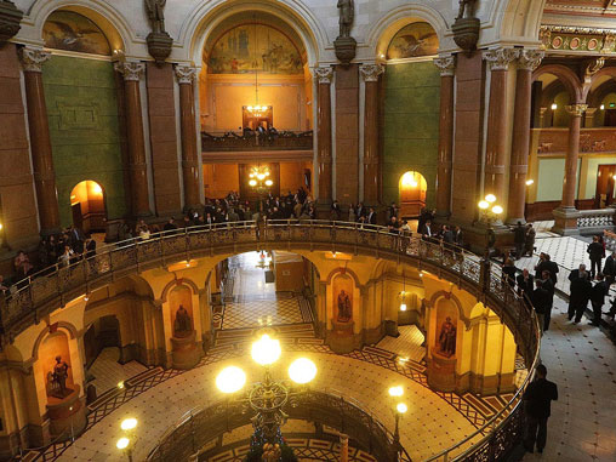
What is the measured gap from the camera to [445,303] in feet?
53.5

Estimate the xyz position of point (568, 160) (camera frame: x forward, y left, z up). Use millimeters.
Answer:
(19190, -10070, 2723)

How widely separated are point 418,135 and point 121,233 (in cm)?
1113

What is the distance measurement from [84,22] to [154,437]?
1353 centimetres

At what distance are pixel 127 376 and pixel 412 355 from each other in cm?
1009

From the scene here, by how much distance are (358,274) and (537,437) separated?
12.0 meters

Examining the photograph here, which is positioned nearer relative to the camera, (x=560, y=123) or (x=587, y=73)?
(x=587, y=73)

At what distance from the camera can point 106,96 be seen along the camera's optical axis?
59.2ft

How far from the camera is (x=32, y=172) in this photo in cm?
1538

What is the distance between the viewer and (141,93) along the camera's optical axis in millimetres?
18292

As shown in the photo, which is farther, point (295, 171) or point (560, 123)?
point (295, 171)

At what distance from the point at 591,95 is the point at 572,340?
18.4 metres

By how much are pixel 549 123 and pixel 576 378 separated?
18283 millimetres

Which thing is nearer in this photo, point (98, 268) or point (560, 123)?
point (98, 268)

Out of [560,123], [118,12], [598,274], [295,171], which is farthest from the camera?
[295,171]

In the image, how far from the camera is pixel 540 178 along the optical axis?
22.3 metres

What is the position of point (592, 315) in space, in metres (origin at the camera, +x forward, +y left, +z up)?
(10.99, -6.31, -1.88)

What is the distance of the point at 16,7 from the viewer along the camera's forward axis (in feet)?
45.4

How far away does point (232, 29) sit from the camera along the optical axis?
2430 cm

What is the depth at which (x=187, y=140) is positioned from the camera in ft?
63.6

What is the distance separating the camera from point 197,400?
16057 mm

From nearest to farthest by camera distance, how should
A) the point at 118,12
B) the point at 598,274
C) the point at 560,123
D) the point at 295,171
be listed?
the point at 598,274 < the point at 118,12 < the point at 560,123 < the point at 295,171

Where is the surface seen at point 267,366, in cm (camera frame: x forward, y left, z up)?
(631, 50, -169)
